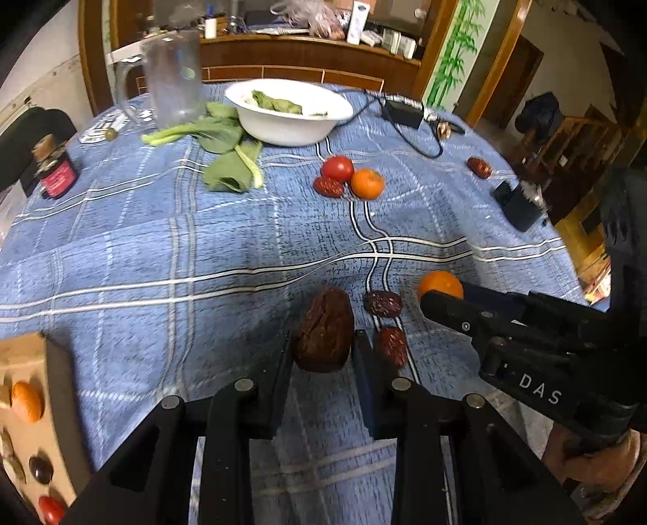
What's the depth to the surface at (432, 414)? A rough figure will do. 6 centimetres
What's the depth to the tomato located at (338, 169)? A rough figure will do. 23 centimetres
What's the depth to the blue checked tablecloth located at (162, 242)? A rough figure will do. 17 centimetres
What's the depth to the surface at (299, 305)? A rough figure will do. 16 centimetres
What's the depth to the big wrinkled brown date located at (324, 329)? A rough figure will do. 11 centimetres
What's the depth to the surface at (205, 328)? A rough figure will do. 15 centimetres
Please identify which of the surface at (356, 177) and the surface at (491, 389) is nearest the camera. the surface at (491, 389)
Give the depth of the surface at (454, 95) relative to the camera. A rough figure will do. 73 centimetres
